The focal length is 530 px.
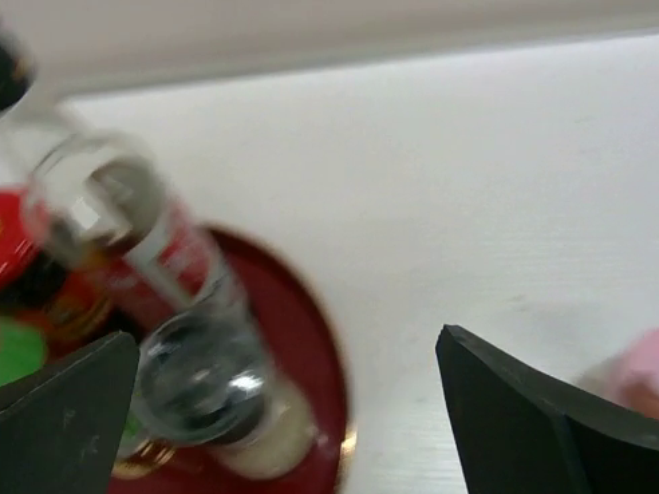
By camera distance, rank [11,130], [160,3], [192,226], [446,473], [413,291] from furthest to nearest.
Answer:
[160,3]
[413,291]
[446,473]
[192,226]
[11,130]

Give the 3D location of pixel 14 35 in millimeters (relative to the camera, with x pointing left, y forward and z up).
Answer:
(325, 532, 218)

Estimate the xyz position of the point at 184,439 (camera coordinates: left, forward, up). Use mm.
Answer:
(59, 208, -79)

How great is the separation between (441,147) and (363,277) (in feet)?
0.424

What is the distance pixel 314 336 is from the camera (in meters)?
0.360

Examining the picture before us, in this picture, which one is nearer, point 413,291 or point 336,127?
point 413,291

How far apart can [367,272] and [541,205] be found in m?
0.135

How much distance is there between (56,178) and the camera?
212 millimetres

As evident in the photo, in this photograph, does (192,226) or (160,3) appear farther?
(160,3)

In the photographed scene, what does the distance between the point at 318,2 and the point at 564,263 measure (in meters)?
0.309

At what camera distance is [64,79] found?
1.827ft

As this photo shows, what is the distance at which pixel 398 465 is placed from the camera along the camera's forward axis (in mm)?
315

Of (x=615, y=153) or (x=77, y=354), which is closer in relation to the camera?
(x=77, y=354)

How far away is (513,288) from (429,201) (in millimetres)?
91

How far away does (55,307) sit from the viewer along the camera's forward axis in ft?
0.995

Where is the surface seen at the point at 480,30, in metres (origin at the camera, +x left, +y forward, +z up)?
(-0.136, 0.492, 0.197)

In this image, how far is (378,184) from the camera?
0.421m

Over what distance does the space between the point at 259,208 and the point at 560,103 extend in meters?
0.255

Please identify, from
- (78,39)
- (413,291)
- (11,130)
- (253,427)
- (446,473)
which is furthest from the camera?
(78,39)

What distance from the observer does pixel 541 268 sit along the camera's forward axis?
14.36 inches

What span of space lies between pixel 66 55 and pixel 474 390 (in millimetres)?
586

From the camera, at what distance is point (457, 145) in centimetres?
42.8

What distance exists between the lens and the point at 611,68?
1.453 feet
